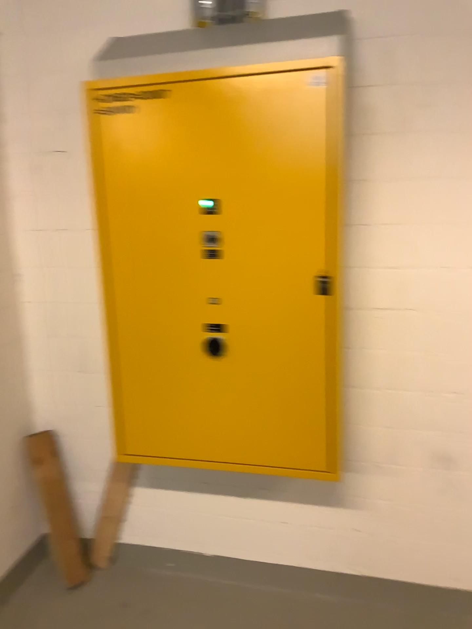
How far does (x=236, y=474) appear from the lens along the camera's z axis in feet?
6.82

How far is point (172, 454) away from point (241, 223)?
0.83 m

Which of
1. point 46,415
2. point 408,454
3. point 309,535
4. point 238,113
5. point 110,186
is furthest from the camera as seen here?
point 46,415

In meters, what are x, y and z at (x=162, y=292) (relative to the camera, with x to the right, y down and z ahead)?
(-0.24, -0.05, 1.72)

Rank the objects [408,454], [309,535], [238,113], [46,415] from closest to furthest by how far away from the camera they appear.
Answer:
[238,113]
[408,454]
[309,535]
[46,415]

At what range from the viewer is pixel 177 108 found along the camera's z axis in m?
1.59

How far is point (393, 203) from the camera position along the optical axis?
1.81 meters

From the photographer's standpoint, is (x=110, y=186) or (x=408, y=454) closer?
(x=110, y=186)

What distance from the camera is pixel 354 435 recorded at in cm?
200

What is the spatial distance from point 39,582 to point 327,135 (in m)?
2.15

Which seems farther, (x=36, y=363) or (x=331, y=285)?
(x=36, y=363)

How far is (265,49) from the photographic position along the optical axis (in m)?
1.61

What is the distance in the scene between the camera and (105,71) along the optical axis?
1.66 m

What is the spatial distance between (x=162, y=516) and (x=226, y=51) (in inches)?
71.9

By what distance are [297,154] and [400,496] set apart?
4.42ft

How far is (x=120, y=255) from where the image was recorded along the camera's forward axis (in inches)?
67.9

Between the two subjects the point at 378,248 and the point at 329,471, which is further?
the point at 329,471

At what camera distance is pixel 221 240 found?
1.64 meters

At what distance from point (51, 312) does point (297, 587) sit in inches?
59.8

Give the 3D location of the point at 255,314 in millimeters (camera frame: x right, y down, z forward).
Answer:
(66, 22, 1667)

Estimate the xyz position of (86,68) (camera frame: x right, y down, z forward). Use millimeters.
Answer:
(-516, -828, 1817)

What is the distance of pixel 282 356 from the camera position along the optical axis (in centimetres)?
168

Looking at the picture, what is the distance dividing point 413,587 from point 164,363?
1.35m
